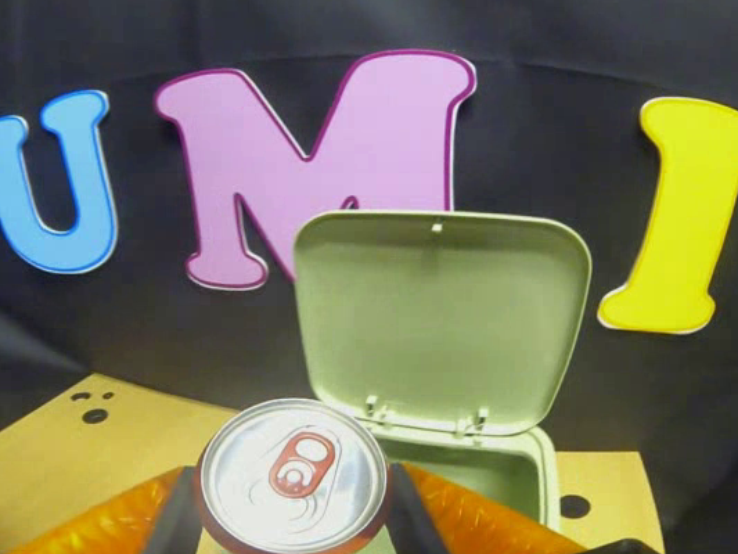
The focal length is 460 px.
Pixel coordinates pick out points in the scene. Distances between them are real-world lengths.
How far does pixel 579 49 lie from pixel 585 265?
0.257m

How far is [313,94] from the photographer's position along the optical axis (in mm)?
404

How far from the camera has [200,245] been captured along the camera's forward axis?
51.2 centimetres

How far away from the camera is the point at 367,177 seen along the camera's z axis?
1.411ft

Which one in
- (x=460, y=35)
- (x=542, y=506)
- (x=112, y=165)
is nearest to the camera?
(x=542, y=506)

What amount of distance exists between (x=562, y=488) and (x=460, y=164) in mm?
515

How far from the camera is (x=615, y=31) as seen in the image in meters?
0.308

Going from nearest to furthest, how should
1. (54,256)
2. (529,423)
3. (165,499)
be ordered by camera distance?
1. (165,499)
2. (529,423)
3. (54,256)

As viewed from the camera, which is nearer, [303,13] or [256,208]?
[303,13]

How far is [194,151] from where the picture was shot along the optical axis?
1.484 ft

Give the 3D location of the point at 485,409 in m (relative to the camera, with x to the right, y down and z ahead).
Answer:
(0.089, 0.109, 0.312)

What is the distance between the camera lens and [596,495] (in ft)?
1.679

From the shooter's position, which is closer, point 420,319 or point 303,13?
point 420,319

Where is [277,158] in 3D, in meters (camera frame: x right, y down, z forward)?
(-0.090, -0.138, 0.439)

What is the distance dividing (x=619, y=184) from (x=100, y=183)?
1.956 feet

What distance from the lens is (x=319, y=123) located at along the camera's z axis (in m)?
0.416

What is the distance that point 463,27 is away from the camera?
34.7 centimetres

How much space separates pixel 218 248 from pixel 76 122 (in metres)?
0.272

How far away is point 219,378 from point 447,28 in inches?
25.26

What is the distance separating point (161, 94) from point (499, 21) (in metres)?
0.369

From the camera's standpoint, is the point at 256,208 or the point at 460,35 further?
the point at 256,208

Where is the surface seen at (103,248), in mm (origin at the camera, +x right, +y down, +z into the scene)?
(-362, -47, 538)

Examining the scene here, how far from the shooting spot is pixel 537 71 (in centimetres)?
35.0
